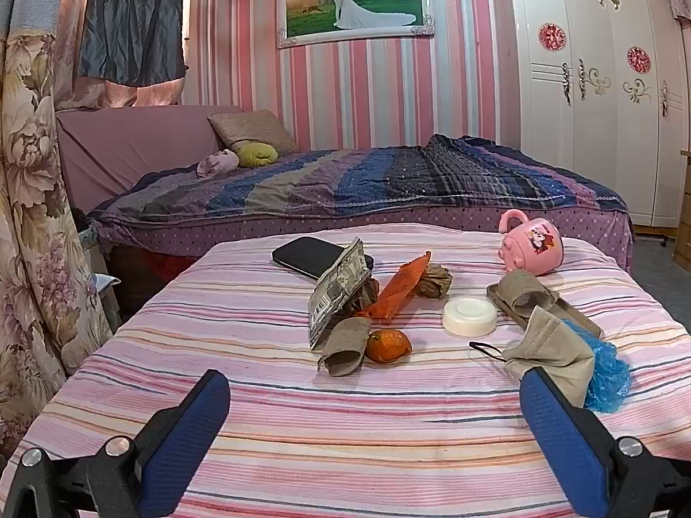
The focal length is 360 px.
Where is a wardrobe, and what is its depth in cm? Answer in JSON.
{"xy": [591, 81], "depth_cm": 186.4}
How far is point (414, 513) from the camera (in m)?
0.176
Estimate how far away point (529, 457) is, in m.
0.204
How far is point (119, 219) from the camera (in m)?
1.138
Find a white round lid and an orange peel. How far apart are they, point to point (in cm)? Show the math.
White round lid: at (469, 316), depth ≈ 35.5 cm
Orange peel: at (388, 346), depth ≈ 31.6 cm
Gap across the image ≈ 8.9 cm
Depth gap = 35.5 - 31.6 = 3.9 cm
Distance = sqrt(gap across the image^2 + depth gap^2) = sqrt(8.9^2 + 3.9^2) = 9.7 cm
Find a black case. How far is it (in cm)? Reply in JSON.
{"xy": [310, 256], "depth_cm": 52.6}
